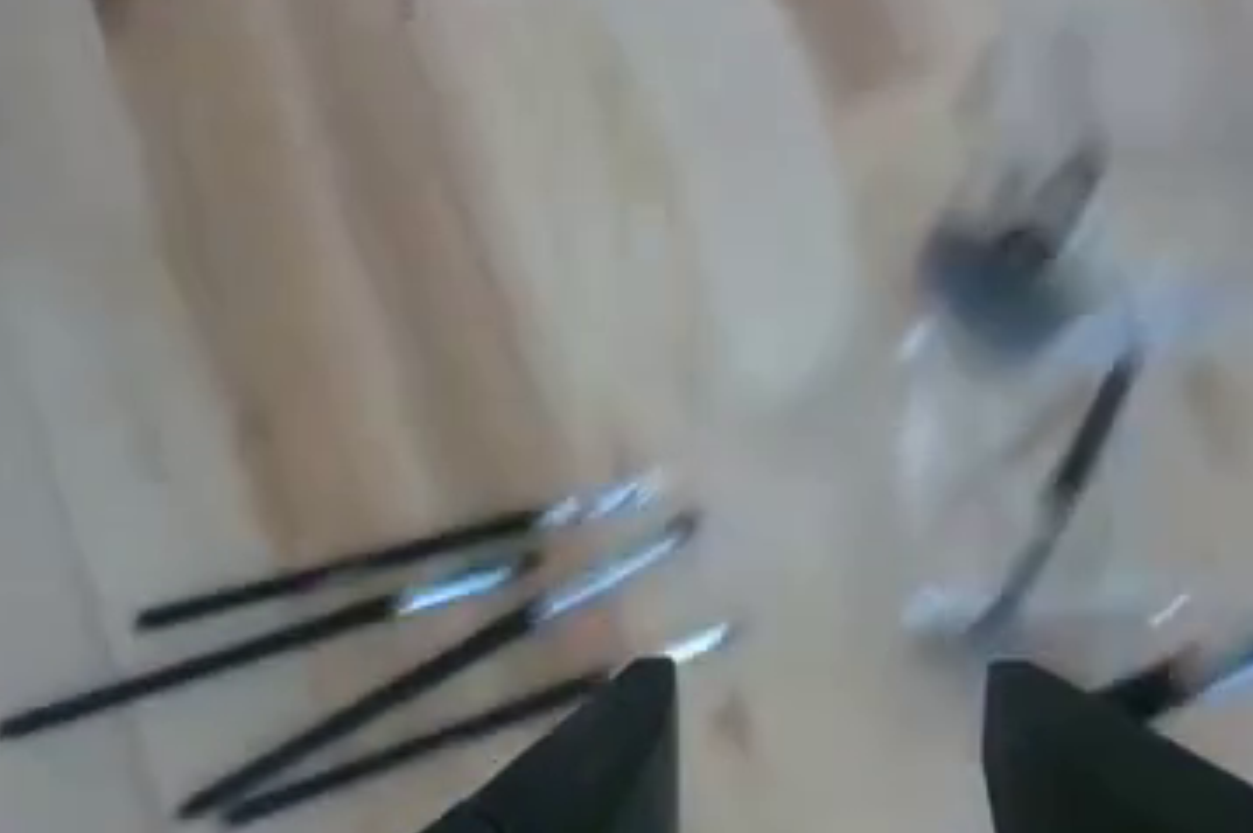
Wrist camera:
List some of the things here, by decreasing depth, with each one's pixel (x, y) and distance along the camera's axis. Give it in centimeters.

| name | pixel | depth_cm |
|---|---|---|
| black plastic part | [1002, 295] | 31.1 |
| black paintbrush | [1062, 495] | 31.0 |
| black paintbrush | [638, 491] | 30.0 |
| black paintbrush | [523, 621] | 29.6 |

